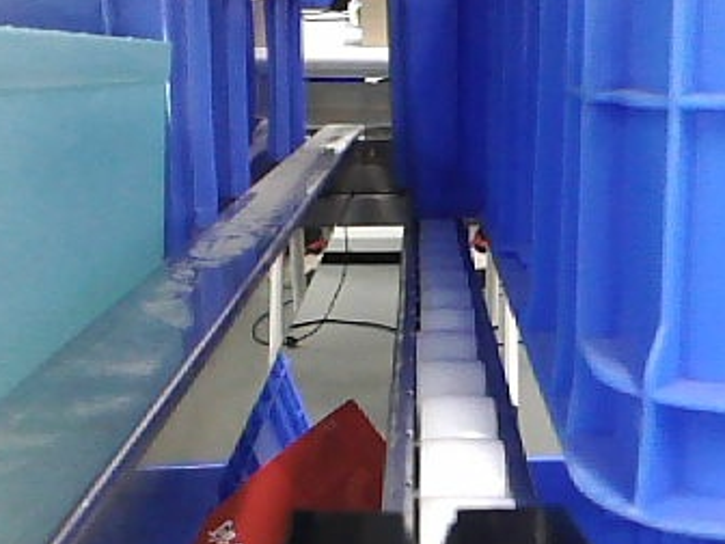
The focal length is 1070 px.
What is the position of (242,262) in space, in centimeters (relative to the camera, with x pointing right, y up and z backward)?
(-4.9, 0.4, -44.3)

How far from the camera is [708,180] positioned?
20.2cm

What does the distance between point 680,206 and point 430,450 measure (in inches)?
4.57

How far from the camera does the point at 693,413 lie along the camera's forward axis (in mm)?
212

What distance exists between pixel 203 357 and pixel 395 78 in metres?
0.339

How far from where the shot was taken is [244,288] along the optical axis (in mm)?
416

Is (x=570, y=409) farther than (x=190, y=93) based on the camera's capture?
No

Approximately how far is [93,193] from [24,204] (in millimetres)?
69

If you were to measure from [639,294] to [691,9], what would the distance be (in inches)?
2.30

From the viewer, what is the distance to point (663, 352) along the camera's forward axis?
21.0cm

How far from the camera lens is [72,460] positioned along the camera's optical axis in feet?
0.792

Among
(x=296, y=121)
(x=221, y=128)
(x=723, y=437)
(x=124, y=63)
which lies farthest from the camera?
(x=296, y=121)

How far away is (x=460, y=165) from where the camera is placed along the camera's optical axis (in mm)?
625

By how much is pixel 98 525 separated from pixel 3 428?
0.170ft

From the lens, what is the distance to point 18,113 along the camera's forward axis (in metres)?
0.310

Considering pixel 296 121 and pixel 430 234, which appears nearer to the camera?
pixel 430 234

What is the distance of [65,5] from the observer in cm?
46.0

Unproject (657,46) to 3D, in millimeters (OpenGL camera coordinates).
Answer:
(57, 43, -203)

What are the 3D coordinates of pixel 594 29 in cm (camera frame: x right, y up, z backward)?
(5.1, 5.4, -23.4)

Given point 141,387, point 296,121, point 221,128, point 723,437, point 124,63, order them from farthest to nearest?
point 296,121 > point 221,128 > point 124,63 > point 141,387 > point 723,437

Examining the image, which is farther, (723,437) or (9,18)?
(9,18)

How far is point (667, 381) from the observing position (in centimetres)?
21.1

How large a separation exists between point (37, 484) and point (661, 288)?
0.447 ft
